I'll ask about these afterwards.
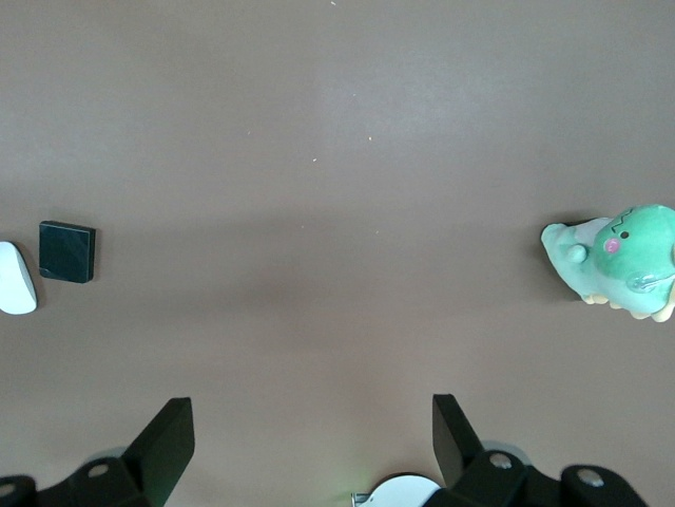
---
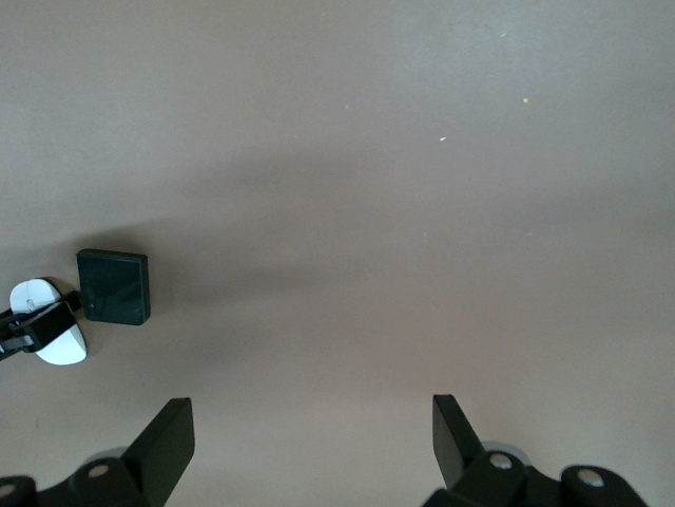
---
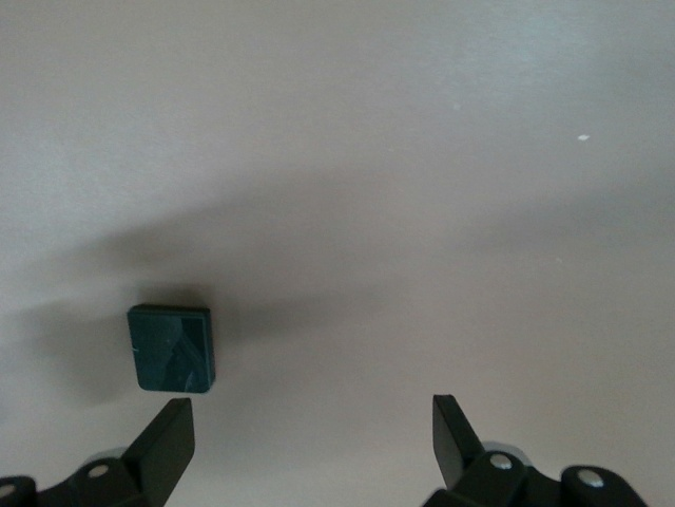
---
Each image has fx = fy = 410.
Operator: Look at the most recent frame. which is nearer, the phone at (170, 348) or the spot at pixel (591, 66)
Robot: The spot at pixel (591, 66)
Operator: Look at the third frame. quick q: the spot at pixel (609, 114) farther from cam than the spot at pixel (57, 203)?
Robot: No
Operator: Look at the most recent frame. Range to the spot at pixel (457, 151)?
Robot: Roughly 31.9 cm
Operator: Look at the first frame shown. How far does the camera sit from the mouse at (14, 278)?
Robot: Roughly 60.3 cm
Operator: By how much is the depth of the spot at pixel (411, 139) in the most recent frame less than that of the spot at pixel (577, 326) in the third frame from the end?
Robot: 31.9 cm
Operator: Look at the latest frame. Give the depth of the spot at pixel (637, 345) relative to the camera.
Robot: Roughly 35.6 cm
